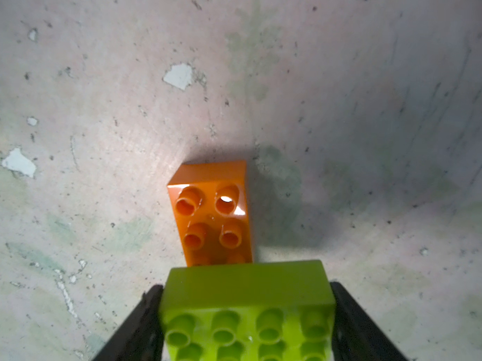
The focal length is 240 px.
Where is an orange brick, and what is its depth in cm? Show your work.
Pixel: (206, 187)
Edge pixels: (174, 216), (247, 211)
Size in the image = √((247 - 174)² + (216 - 211)²) = 73 px
Real size ≈ 2.9 cm
Distance = focal length · real size / size in the image = 240 · 2.9 / 73 = 9.5 cm
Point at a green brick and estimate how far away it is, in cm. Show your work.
Pixel: (241, 312)
Edge pixels: (159, 310), (334, 310)
Size in the image = 334 - 159 = 175 px
Real size ≈ 5.7 cm
Distance = focal length · real size / size in the image = 240 · 5.7 / 175 = 7.8 cm
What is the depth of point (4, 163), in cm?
12.1
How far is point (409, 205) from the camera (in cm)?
11.5
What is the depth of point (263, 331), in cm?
7.5
